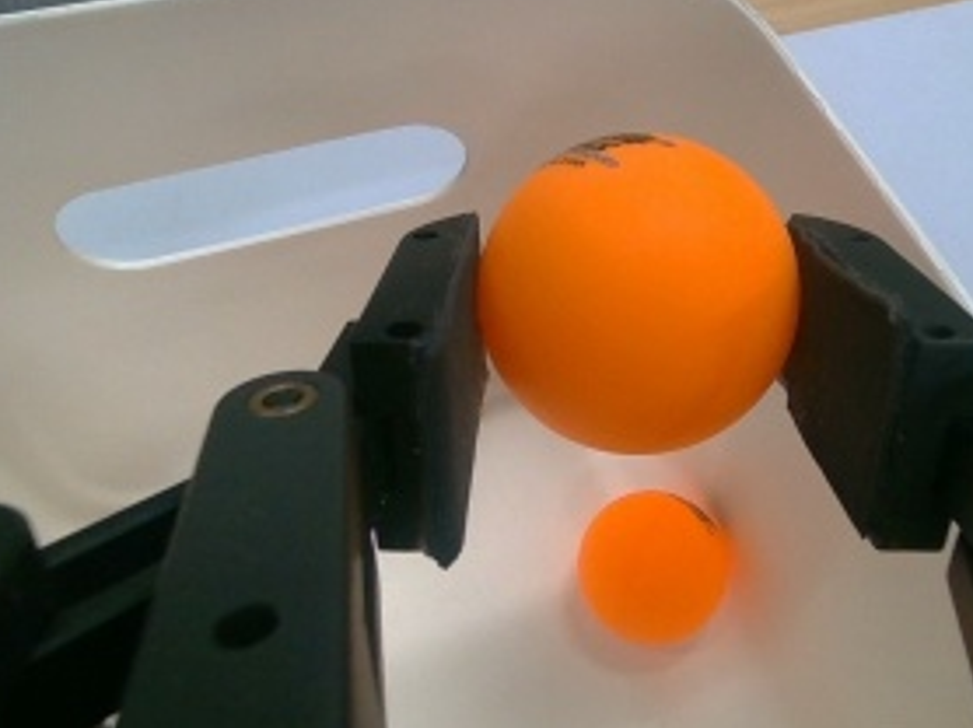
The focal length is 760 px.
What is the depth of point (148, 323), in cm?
17.4
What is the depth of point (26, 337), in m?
0.162
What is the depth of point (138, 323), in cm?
17.3
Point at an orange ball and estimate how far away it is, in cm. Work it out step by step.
Position in the image: (652, 547)
Edges: (599, 513), (705, 620)
Size in the image = sqrt((705 - 599)**2 + (620 - 513)**2) = 151 px
Physical size ~ 3.9 cm
Distance from the camera = focal length * physical size / size in the image = 760 * 3.9 / 151 = 19.6 cm
